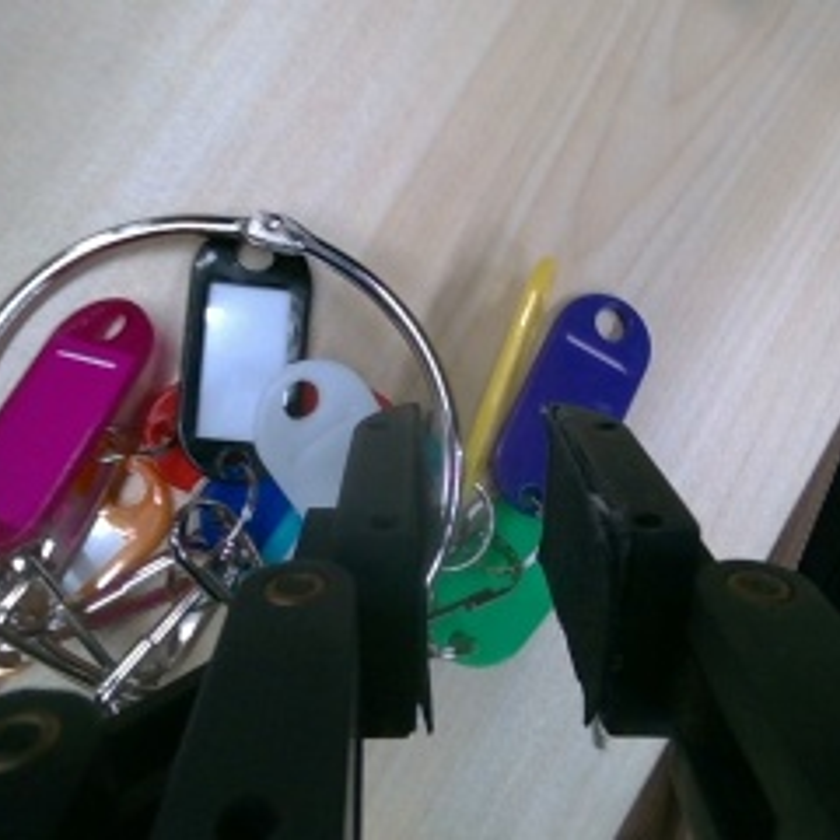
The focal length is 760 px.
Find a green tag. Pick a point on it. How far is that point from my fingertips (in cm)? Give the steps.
Where the fingertips would meet: pixel (478, 470), depth ~ 11.4 cm
Green tag: pixel (491, 603), depth ~ 14.8 cm
Ahead = object depth - fingertip depth = 14.8 - 11.4 = 3.4 cm
Right of the fingertips ~ 0.6 cm
Down from the fingertips ~ 2.8 cm
Straight-line distance = sqrt(ahead**2 + right**2 + down**2) = sqrt(3.4**2 + 0.6**2 + 2.8**2) = 4.4 cm
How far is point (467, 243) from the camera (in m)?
0.15
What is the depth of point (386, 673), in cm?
7.6
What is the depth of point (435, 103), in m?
0.15
